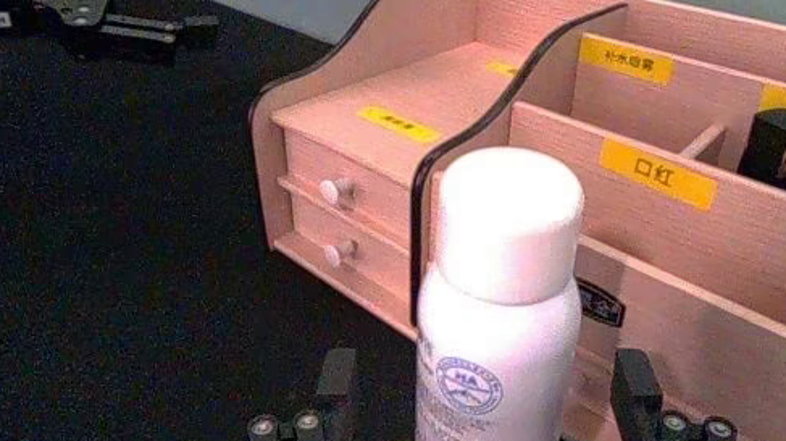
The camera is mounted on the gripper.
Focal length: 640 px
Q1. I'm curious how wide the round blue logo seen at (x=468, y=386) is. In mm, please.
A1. approx. 18 mm

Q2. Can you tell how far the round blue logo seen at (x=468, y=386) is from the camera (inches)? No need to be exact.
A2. approx. 6 in

